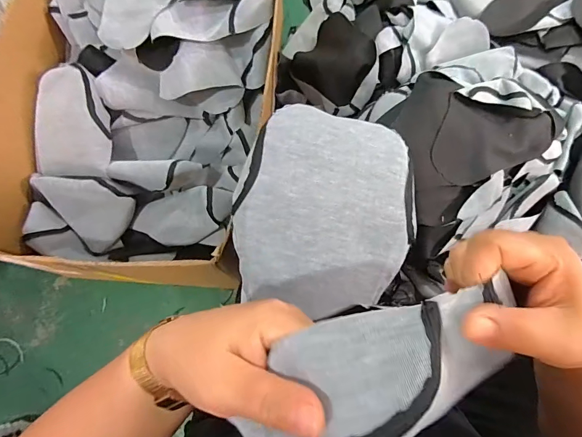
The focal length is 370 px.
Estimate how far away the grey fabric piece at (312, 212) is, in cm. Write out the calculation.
Edges: (315, 107), (315, 321)
Physical size ~ 23.5 cm
Size in pixels = 321 - 107 = 214 px
Distance = focal length * physical size / size in pixels = 370 * 23.5 / 214 = 40.6 cm
